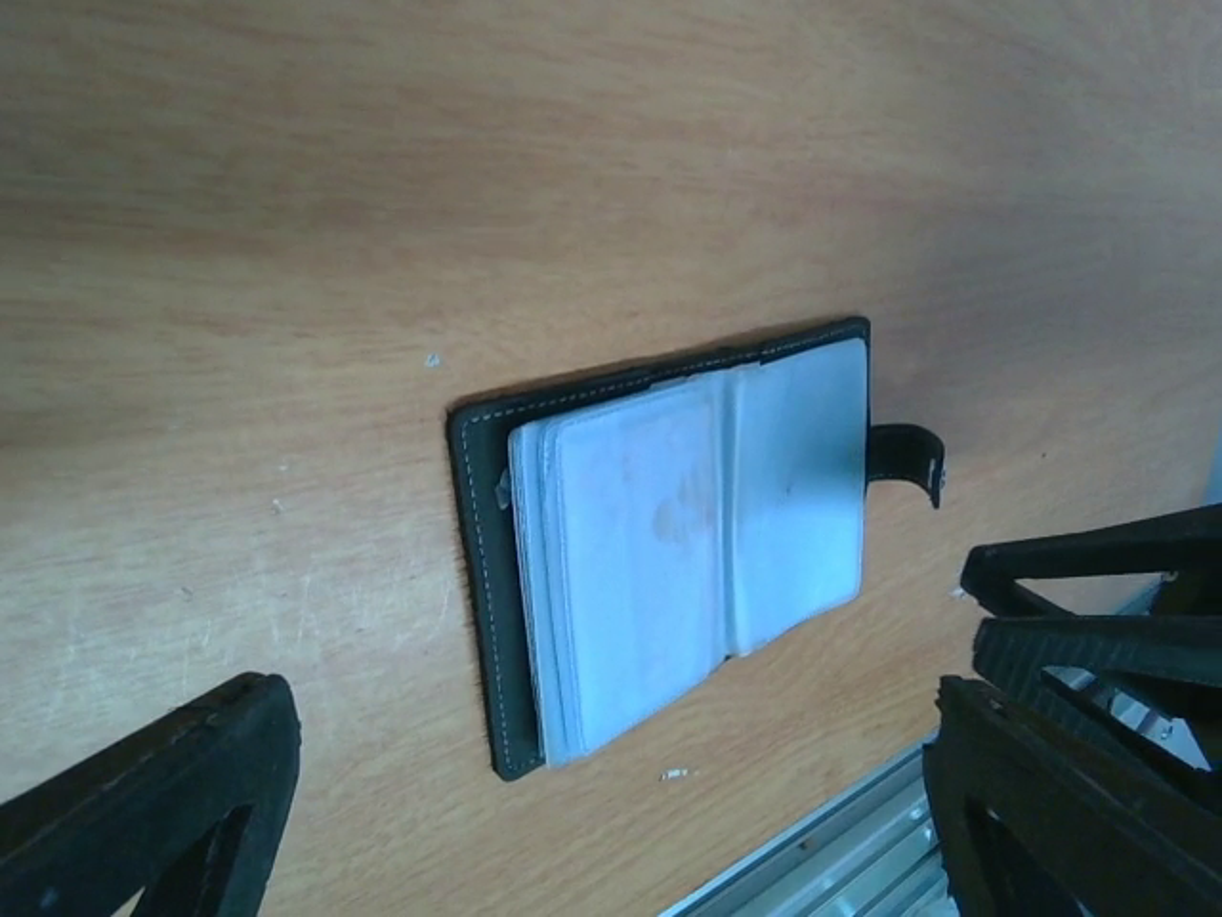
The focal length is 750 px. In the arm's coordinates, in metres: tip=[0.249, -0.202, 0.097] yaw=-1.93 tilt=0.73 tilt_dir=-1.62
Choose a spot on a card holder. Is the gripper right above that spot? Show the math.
Card holder: pixel (902, 449)
Where the gripper would land: (351, 532)
Gap right in the picture ≈ 0.182 m
Gap up in the picture ≈ -0.005 m, after correcting for the viewing angle (in raw pixels, the point is above the landing spot)
Picture right, in the arm's axes = (cos(yaw), sin(yaw)) = (cos(-1.93), sin(-1.93)) = (-0.352, -0.936)
Picture up, in the arm's axes = (-sin(yaw), cos(yaw)) = (0.936, -0.352)
Move = gap right · picture right + gap up · picture up = 0.182 · (-0.352, -0.936) + (-0.005) · (0.936, -0.352) = (-0.069, -0.169) m
New position = tip + move = (0.249, -0.202) + (-0.069, -0.169) = (0.180, -0.371) m
Distance to move = √((-0.069)² + (-0.169)²) = 0.183 m
Lined up (within 0.02 m)? 0.183 ≥ 0.02, so no
